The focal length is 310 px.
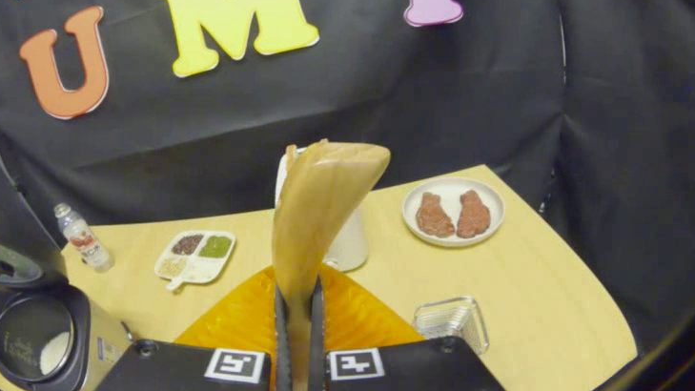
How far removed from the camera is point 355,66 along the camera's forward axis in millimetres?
644

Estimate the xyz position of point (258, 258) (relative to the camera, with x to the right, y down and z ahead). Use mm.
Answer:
(-161, 139, 547)

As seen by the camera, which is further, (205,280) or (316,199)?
(205,280)

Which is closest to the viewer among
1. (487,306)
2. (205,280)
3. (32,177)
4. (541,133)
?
(487,306)

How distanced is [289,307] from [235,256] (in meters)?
0.487

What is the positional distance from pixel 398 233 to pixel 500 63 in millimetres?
597

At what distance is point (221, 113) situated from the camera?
0.642 m

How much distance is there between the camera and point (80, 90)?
508 mm

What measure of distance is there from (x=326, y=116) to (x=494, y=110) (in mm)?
486

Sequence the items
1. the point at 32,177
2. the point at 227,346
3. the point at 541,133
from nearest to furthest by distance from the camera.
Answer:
the point at 227,346, the point at 32,177, the point at 541,133

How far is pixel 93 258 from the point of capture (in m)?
0.466

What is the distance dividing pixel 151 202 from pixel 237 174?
0.905 ft

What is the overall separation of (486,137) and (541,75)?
0.980 feet

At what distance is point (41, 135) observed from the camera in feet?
1.704

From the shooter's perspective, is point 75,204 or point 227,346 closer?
point 227,346

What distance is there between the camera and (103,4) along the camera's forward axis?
413 millimetres

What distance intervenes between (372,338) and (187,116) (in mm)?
707

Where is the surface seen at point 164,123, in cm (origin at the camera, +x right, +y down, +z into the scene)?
(-43.8, -18.6, 61.9)

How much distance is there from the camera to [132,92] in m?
0.558

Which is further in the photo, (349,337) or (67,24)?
(67,24)

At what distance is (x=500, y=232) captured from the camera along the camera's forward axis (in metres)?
0.513

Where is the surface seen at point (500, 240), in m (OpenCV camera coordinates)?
(0.275, 0.101, 0.496)

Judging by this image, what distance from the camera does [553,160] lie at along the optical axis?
2.963 ft
